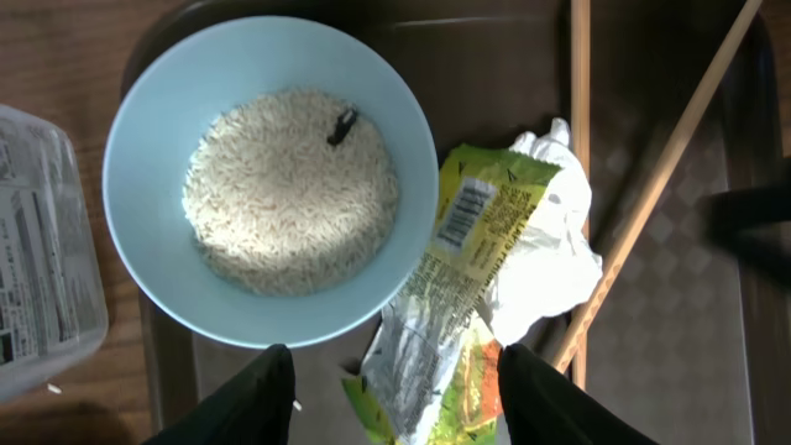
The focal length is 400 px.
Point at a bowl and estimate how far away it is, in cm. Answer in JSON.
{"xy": [251, 56], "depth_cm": 15.9}
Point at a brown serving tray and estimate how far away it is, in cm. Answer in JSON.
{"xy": [690, 352], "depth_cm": 20.3}
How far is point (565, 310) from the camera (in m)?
0.180
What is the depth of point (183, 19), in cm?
19.1
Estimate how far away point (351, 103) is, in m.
0.183
